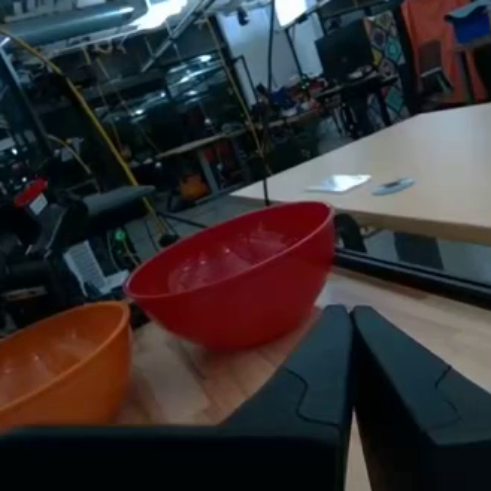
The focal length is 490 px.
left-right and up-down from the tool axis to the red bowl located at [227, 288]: left by 3.1in, down by 5.6in
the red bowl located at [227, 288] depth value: 17.5in
